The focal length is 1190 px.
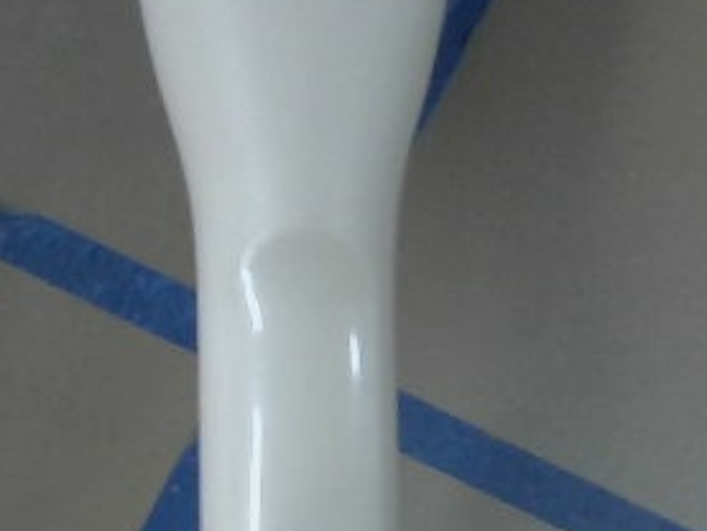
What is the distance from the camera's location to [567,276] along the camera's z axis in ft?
0.652

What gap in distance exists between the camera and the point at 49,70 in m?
0.184

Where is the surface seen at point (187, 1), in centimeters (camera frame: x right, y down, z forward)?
(-1.9, -3.0, 13.7)

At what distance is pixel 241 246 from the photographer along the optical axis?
0.449 feet

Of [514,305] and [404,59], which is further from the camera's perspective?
[514,305]

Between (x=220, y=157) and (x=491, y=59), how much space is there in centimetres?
6.5

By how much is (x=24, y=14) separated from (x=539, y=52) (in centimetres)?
7.9

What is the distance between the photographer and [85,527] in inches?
7.94

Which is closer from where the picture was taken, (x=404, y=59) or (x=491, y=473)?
(x=404, y=59)

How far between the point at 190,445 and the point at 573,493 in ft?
0.218

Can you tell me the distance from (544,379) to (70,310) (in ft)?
0.262

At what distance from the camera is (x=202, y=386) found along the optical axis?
0.462ft

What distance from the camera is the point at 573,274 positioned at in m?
0.199

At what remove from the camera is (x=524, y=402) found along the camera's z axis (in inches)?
8.00

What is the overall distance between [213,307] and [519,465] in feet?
0.279

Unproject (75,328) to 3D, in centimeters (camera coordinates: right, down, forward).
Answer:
(-4.6, 1.0, 19.3)

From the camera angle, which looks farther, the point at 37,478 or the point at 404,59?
the point at 37,478

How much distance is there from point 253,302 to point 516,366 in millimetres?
77

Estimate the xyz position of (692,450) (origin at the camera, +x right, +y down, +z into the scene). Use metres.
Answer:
(0.057, 0.032, 0.209)

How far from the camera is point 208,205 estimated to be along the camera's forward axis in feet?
0.459

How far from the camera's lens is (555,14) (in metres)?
0.188
